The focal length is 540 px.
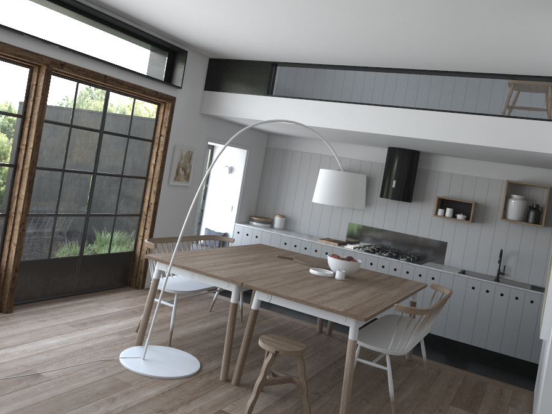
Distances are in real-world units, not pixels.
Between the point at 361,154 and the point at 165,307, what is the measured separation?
3569 mm

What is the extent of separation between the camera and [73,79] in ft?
16.3

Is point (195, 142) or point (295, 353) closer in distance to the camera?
point (295, 353)

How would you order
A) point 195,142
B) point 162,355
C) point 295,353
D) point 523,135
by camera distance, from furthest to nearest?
point 195,142, point 523,135, point 162,355, point 295,353

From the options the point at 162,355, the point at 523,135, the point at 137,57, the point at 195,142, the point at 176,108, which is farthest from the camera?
the point at 195,142

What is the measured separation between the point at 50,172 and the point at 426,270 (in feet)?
14.6

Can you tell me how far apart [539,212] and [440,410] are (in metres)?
3.27

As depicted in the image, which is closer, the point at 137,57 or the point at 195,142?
the point at 137,57

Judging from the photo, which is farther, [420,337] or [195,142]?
[195,142]

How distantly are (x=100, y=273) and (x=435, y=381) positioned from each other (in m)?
3.50

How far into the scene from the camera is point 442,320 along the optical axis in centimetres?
668

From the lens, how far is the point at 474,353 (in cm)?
653

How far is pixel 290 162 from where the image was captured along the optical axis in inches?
323

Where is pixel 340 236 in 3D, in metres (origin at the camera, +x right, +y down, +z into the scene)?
(0.92, 0.41, 7.84)

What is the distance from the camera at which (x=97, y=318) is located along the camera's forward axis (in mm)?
4993

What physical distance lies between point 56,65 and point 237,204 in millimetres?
3788

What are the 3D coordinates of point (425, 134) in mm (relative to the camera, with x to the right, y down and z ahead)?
(1484, -725, 5471)

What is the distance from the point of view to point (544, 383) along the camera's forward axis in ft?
11.2

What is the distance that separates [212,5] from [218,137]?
2.92m

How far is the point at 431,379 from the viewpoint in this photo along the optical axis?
5.00 metres

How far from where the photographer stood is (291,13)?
4.23 m

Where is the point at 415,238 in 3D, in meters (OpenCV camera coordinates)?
(1.85, 0.41, 7.39)

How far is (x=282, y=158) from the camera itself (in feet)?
27.1
